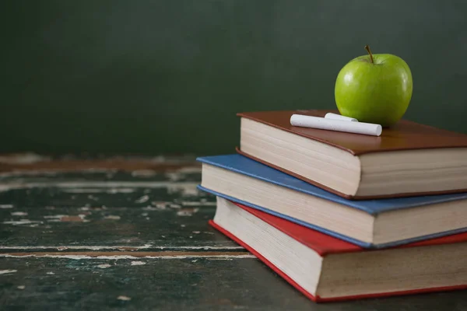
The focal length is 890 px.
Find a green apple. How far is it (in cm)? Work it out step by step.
Location: (374, 89)
Edge pixels: (335, 96), (412, 82)
Size in pixels = sqrt((412 - 335)^2 + (96 - 82)^2) = 78 px
Real size ≈ 7.1 cm
Distance = focal length * real size / size in pixels = 890 * 7.1 / 78 = 81.0 cm
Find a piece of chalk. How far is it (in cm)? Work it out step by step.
Location: (336, 125)
Edge pixels: (290, 119), (382, 130)
Size in pixels = sqrt((382 - 290)^2 + (130 - 119)^2) = 93 px
Real size ≈ 8.1 cm
Distance = focal length * real size / size in pixels = 890 * 8.1 / 93 = 77.5 cm
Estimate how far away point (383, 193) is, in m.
0.71
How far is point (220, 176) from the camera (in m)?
0.85
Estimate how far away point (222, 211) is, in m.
0.86
